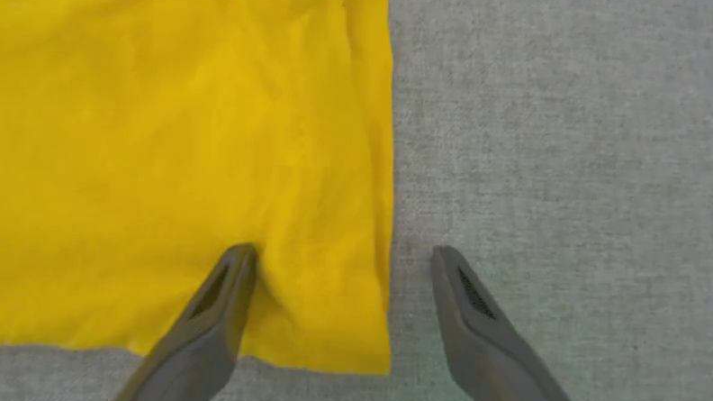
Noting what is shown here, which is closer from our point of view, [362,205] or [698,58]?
[362,205]

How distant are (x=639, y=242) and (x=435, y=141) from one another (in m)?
0.06

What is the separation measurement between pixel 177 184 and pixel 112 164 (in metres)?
0.01

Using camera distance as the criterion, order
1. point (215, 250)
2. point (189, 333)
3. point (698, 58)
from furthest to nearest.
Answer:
1. point (698, 58)
2. point (215, 250)
3. point (189, 333)

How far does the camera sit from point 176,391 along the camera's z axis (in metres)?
0.07

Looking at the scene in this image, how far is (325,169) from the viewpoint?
0.302 ft

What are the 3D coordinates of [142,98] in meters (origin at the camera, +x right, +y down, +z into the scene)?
(-0.048, -0.023, 0.098)

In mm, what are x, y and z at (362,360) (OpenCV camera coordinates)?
(1, 34, 94)

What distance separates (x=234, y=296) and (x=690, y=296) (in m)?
0.11

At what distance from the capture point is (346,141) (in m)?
0.09

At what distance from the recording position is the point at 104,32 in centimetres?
9.6

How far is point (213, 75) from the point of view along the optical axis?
10.0 cm

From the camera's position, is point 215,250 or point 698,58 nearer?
point 215,250

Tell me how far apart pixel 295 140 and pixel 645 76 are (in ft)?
0.32

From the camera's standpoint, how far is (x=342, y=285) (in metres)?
0.09

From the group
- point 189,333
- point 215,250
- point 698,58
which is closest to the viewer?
point 189,333

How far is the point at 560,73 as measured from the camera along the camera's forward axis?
0.12 meters

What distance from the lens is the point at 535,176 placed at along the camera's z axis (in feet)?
0.37

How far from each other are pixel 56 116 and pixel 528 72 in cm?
11.5

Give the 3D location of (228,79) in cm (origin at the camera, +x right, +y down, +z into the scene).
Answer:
(-2.9, -2.7, 10.0)

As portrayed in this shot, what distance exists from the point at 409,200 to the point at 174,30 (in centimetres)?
6.7

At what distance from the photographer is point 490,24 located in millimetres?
119
